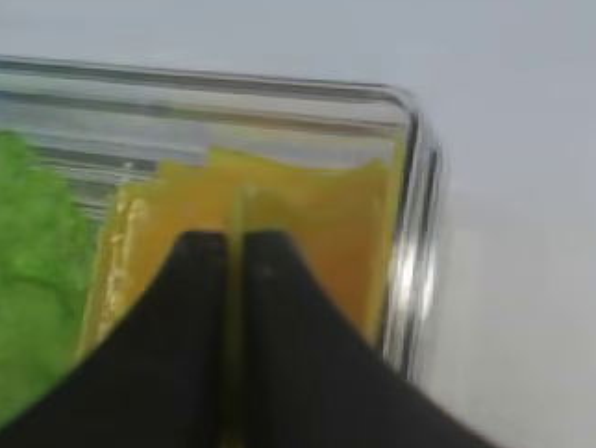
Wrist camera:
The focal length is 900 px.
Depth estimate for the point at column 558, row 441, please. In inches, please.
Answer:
approx. 9.0 inches
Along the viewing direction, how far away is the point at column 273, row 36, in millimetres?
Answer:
approx. 274 millimetres
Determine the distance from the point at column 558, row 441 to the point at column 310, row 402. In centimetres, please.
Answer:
approx. 16.8 centimetres
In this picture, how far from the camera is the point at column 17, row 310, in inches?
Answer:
approx. 9.7 inches
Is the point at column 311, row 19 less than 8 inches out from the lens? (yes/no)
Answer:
no
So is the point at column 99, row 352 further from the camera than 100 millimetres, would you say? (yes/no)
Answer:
no
